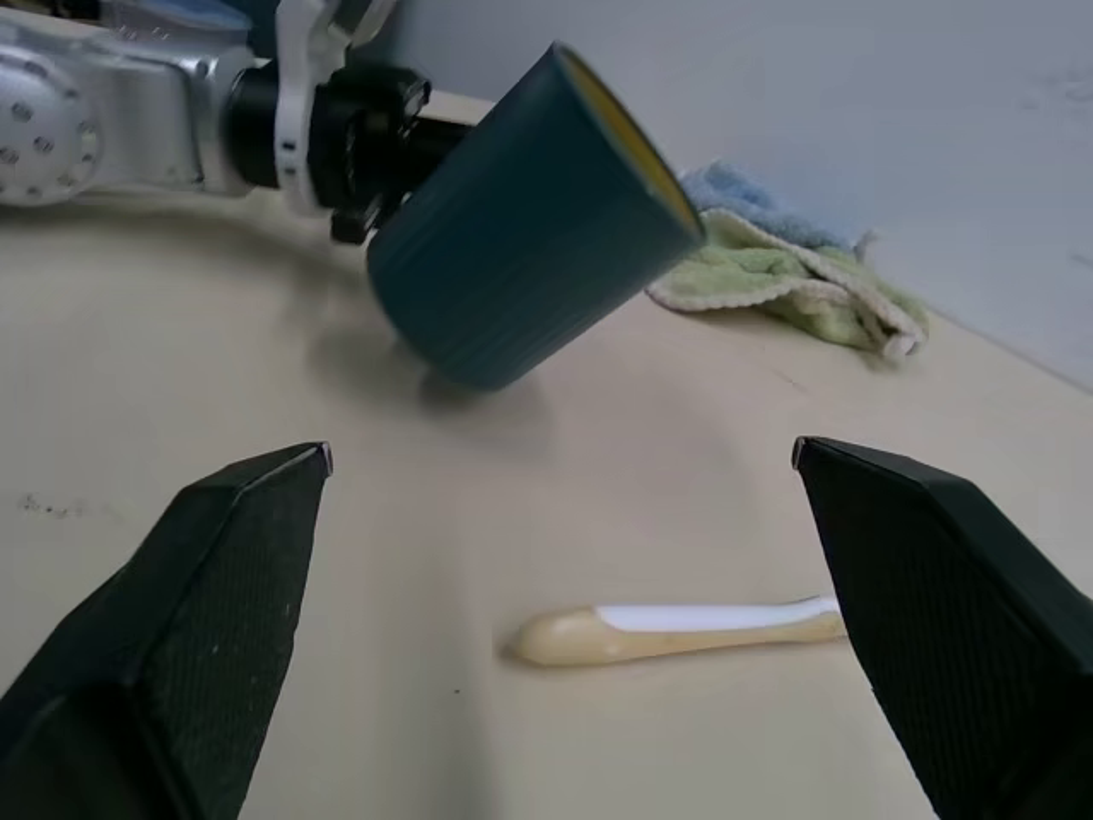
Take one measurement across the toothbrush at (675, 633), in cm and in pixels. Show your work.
Real size ≈ 1.4 cm
Edge pixels: (673, 606), (678, 655)
Size in the image = sqrt((678 - 673)^2 + (655 - 606)^2) = 49 px
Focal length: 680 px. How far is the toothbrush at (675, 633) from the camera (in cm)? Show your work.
Depth = focal length * real size / size in the image = 680 * 1.4 / 49 = 19.4 cm
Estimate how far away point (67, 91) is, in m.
0.25
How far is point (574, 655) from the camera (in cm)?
17.8
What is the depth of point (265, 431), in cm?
21.9
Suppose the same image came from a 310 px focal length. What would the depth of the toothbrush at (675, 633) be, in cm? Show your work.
Depth = focal length * real size / size in the image = 310 * 1.4 / 49 = 8.9 cm
